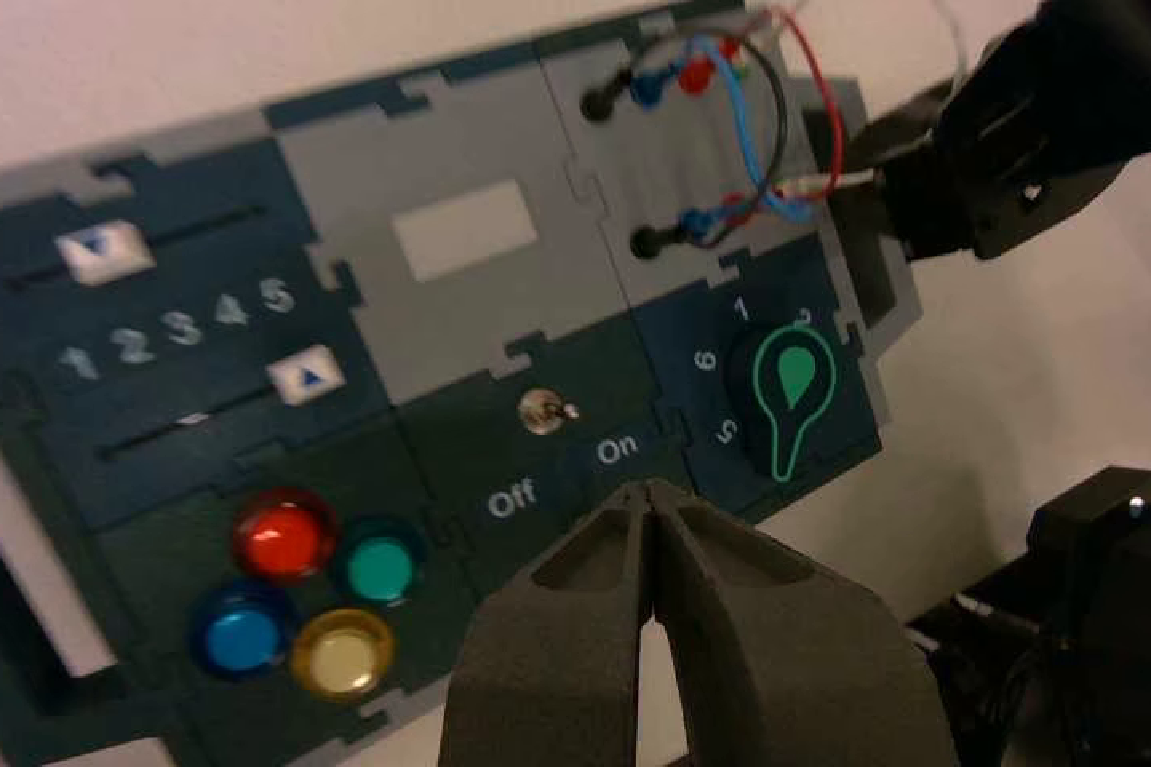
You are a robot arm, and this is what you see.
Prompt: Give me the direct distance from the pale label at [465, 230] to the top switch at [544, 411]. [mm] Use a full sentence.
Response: Going straight from the pale label to the top switch covers 73 millimeters.

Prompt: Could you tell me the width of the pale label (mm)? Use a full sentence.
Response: To grasp the pale label, the gripper must open about 26 millimeters.

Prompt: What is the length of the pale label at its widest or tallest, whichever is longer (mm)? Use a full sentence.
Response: In the real world, the longest dimension of the pale label is about 48 millimeters.

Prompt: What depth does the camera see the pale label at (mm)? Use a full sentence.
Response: The distance from the camera to the pale label comes out to 253 millimeters.

